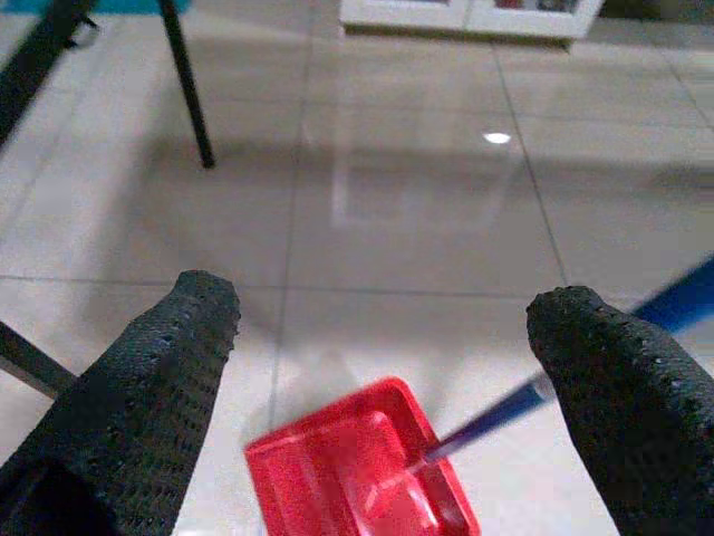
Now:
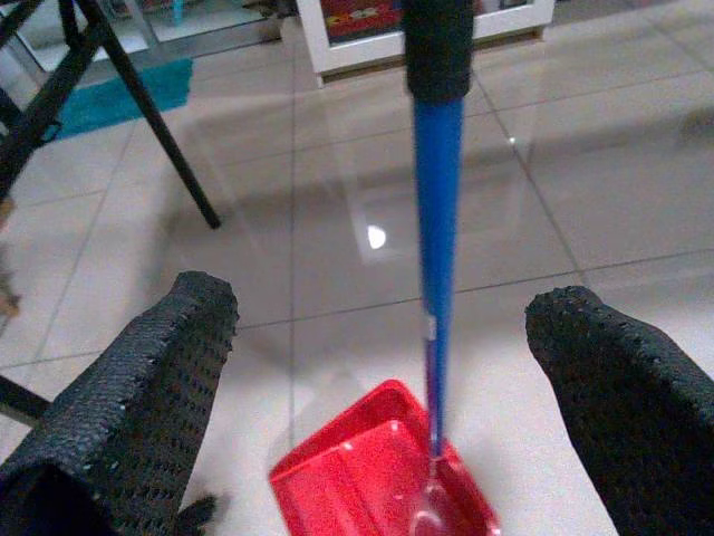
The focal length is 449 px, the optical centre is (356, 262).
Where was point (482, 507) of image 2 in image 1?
[467, 514]
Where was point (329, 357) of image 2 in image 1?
[318, 335]
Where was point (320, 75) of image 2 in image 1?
[344, 24]
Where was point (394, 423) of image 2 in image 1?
[378, 415]
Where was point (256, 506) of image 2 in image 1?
[228, 474]
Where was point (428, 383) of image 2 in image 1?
[491, 422]
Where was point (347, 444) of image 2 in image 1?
[329, 428]
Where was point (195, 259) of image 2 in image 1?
[182, 199]
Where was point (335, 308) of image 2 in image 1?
[329, 285]
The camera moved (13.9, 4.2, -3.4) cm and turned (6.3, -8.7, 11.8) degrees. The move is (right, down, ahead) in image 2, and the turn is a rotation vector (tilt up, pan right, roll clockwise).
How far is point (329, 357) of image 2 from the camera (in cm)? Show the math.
In image 1: (318, 335)
Lens distortion: small
With the camera's turn undone = (318, 335) rotated by (-6.3, 8.7, -11.8) degrees = (407, 386)
Disparity in x = 407 − 329 = 78 px
Pixels from centre = 407 − 356 = 51 px
Depth = (focal length × move right − pixels from centre × move ahead) / disparity = (449 × 13.9 − 51 × (-3.4)) / 78 = (6241.1 − (-173.4)) / 78 = 6414.5 / 78 = 82.2 cm
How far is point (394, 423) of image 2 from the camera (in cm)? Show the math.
In image 1: (378, 415)
Lens distortion: small
With the camera's turn undone = (378, 415) rotated by (-6.3, 8.7, -11.8) degrees = (488, 461)
Disparity in x = 488 − 394 = 94 px
Pixels from centre = 488 − 356 = 132 px
Depth = (focal length × move right − pixels from centre × move ahead) / disparity = (449 × 13.9 − 132 × (-3.4)) / 94 = (6241.1 − (-448.8)) / 94 = 6689.9 / 94 = 71.2 cm
